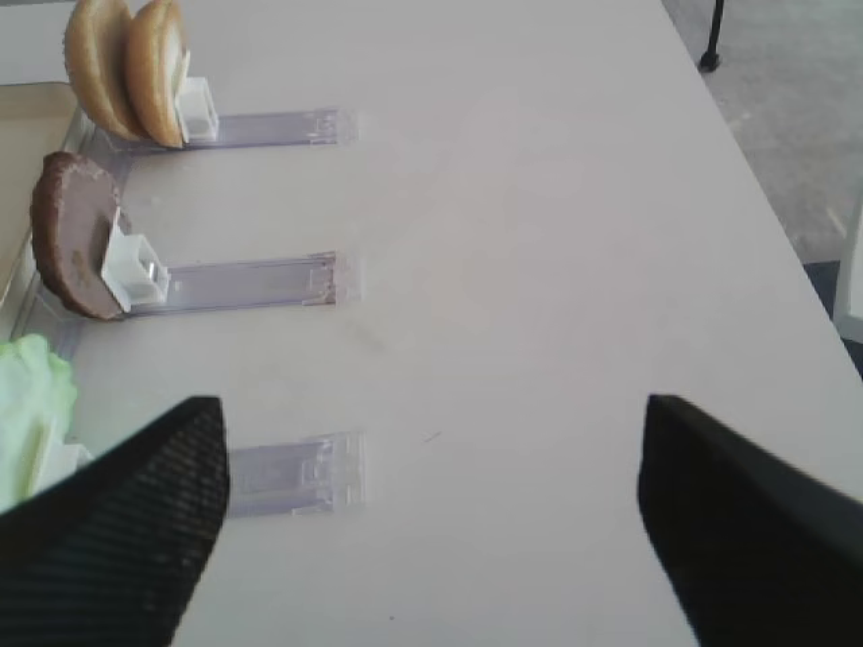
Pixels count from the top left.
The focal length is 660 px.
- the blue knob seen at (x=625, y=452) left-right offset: not visible
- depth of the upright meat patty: 31cm
